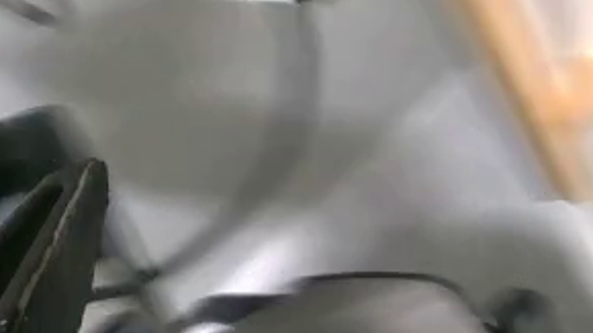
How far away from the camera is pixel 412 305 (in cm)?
67.5

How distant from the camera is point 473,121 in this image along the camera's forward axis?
0.89 m

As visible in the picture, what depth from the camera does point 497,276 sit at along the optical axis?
799 mm

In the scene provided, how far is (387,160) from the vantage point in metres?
0.95
